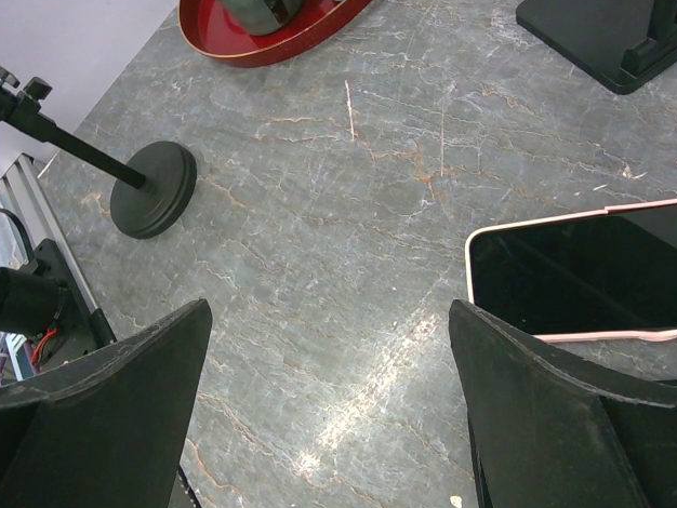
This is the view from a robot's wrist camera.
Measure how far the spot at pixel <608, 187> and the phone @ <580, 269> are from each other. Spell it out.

Sixty-one millimetres

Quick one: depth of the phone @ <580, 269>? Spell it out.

Two hundred forty-six millimetres

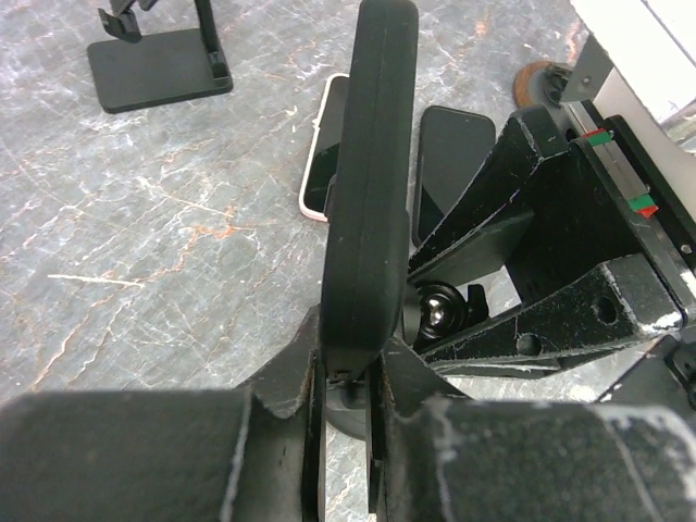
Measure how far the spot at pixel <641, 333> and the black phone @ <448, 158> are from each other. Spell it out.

Three hundred twenty millimetres

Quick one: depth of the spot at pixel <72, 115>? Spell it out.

Three hundred sixty-one millimetres

